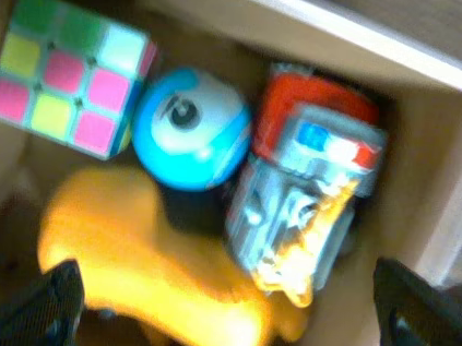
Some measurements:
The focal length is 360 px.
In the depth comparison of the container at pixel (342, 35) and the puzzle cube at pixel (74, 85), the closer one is the container.
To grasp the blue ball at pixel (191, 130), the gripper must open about 5.6 cm.
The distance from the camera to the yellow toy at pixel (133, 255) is 15.9 cm.
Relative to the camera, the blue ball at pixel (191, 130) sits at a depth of 16.2 cm.
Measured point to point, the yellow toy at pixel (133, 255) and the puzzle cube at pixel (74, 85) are 8.0 cm apart.
